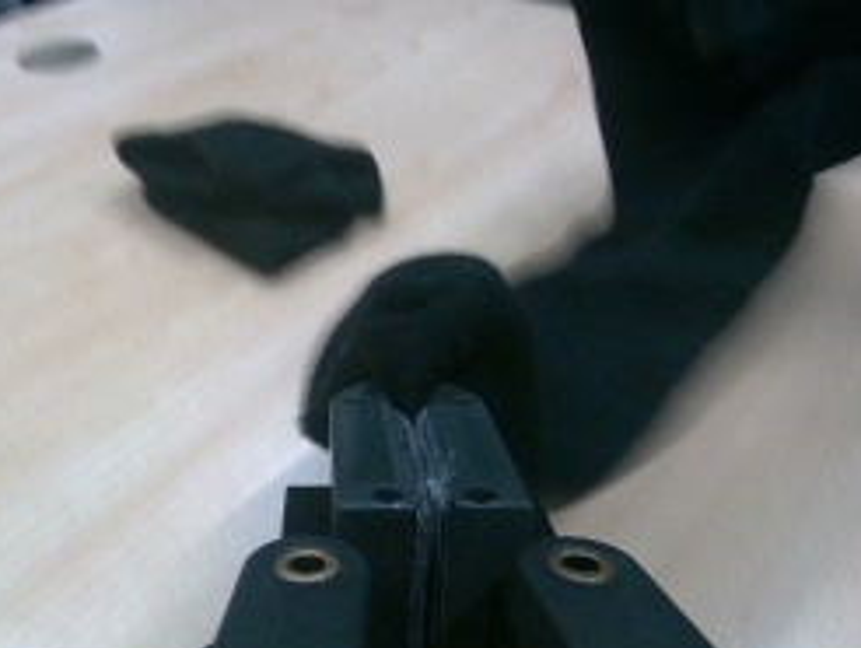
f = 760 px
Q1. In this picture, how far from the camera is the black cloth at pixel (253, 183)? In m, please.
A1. The z-distance from the camera to the black cloth at pixel (253, 183) is 0.301 m.

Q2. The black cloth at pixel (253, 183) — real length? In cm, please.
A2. The estimate for the length of the black cloth at pixel (253, 183) is 10.4 cm.

